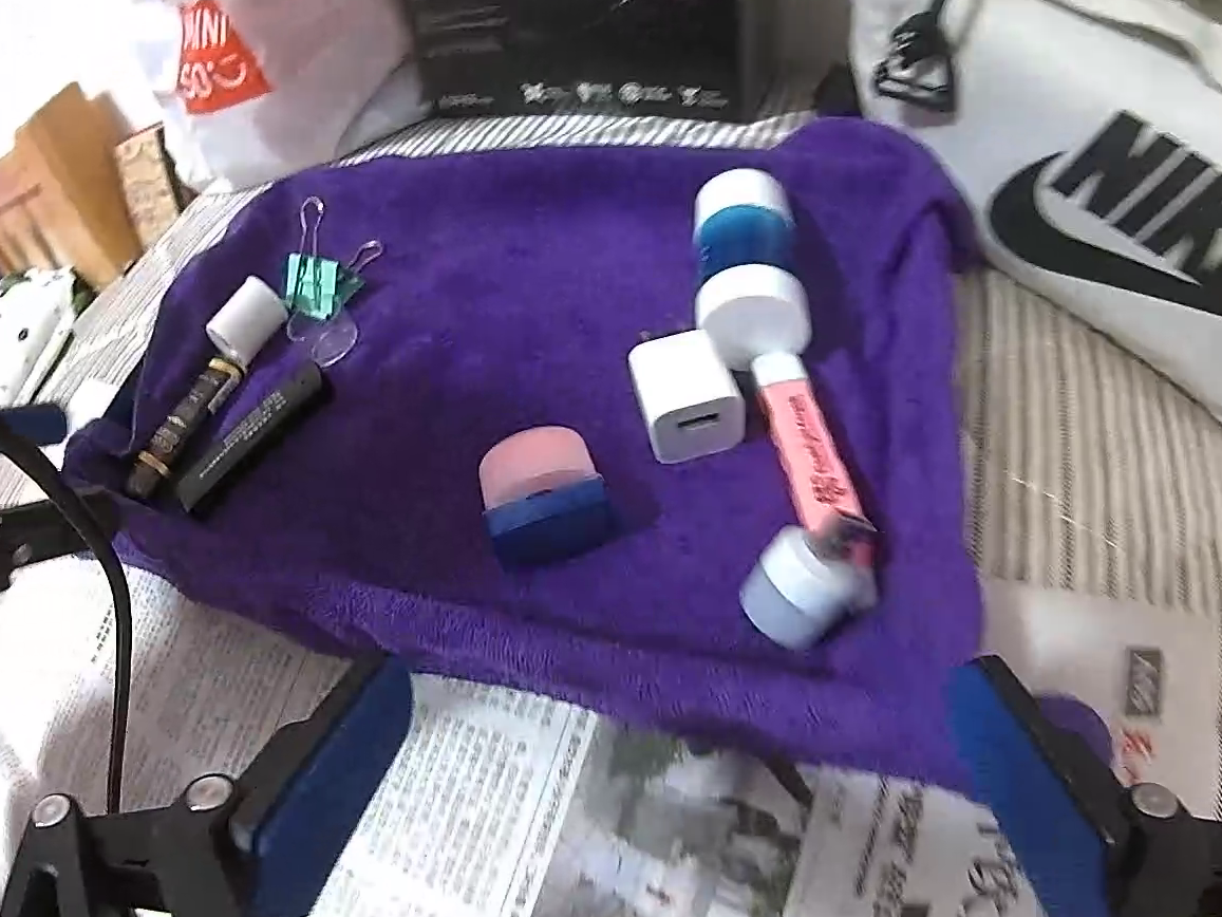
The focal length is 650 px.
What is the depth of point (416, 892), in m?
0.136
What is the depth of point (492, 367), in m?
0.228
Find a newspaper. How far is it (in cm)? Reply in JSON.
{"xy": [566, 915], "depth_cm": 13.3}
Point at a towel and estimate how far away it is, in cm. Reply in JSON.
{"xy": [508, 299], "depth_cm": 24.8}
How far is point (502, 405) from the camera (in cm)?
21.7
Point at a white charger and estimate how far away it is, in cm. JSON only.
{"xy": [683, 386], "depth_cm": 18.2}
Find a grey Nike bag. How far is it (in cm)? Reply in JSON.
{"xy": [1177, 137], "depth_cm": 14.2}
